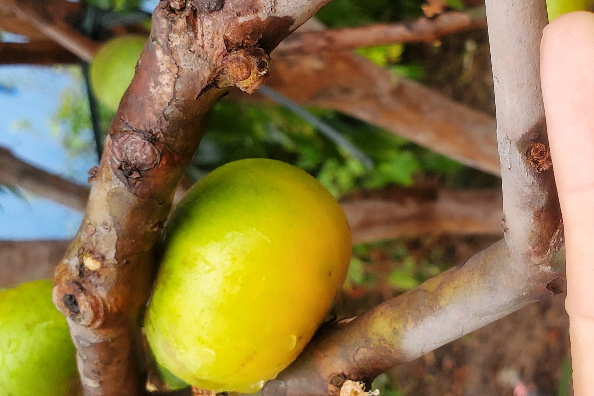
How far is the green unripe fruit at (245, 275) from pixel (272, 297)?
=> 0.2 inches
How distant is pixel (458, 289) from pixel (559, 40)?
=> 1.8 inches
Ranking the green unripe fruit at (245, 275) and pixel (559, 40) by distance from the camera, which comes out farther?
=> the green unripe fruit at (245, 275)
Please report the distance between the lens and pixel (458, 289).
=> 6.7 inches
